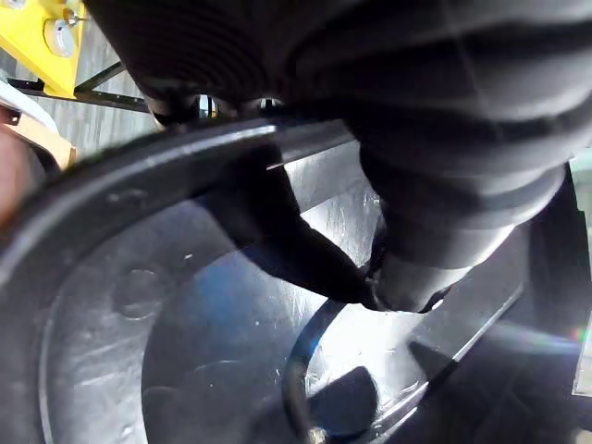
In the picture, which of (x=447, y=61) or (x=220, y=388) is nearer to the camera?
(x=447, y=61)

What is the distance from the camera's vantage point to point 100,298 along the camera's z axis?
0.077 meters

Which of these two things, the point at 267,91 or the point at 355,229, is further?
the point at 355,229

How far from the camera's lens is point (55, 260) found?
64mm

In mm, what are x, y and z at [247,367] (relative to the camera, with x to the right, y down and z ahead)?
(-18, 46, 95)

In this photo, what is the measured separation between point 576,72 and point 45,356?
116mm

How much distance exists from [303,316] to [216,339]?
0.104 feet

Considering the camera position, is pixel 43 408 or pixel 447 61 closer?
pixel 447 61

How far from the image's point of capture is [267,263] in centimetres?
9.7

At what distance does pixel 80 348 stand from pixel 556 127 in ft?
0.370

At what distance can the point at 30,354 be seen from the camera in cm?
6.4

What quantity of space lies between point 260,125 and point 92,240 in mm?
50

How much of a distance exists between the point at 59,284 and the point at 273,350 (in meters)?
0.065

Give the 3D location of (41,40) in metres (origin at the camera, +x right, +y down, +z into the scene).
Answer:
(-0.690, -0.507, 0.731)

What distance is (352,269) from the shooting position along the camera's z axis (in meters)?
0.110

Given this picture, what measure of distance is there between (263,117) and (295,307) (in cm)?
6.7

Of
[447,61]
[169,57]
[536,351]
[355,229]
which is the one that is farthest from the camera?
[536,351]

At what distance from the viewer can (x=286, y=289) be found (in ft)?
0.341

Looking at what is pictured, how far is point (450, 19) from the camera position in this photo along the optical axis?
3.6 cm

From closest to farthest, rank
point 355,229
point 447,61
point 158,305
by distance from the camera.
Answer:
1. point 447,61
2. point 158,305
3. point 355,229

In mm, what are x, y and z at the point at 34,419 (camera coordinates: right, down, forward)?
(-60, 42, 62)

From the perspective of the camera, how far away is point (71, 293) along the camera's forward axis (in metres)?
0.073

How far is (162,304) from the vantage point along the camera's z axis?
0.086m
